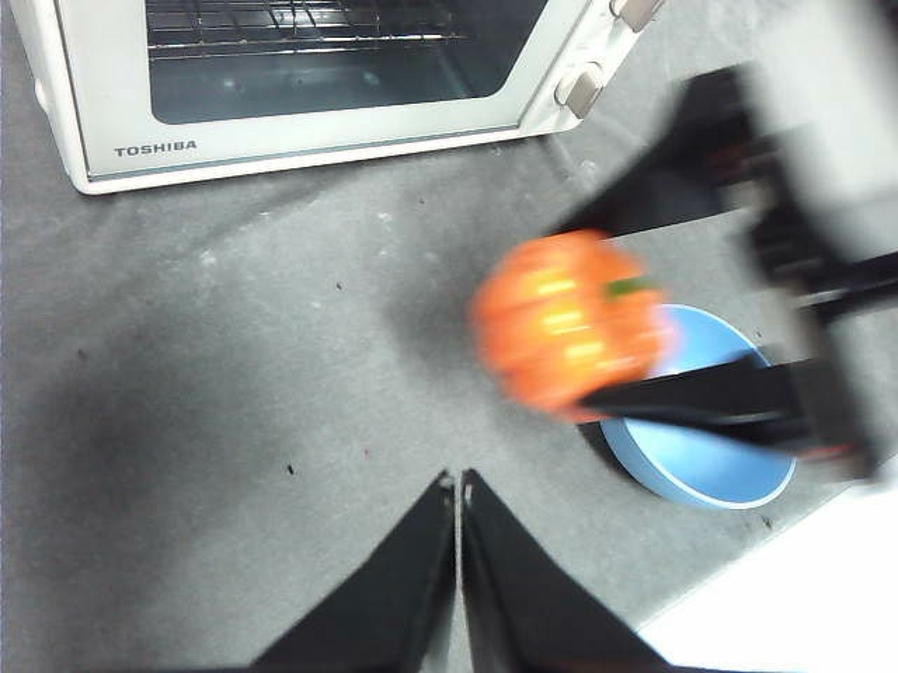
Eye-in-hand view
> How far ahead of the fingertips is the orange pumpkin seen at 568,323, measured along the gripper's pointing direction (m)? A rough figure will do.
0.11
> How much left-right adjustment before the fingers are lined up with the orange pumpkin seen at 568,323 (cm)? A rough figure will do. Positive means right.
4
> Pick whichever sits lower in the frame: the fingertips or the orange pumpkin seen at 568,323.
the fingertips
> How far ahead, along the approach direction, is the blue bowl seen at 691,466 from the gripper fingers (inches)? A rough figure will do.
11
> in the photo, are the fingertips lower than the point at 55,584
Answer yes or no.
no
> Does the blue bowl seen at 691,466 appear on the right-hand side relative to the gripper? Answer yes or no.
yes
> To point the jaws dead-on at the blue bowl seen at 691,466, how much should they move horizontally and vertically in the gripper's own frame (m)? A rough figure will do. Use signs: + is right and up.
(0.15, -0.16)
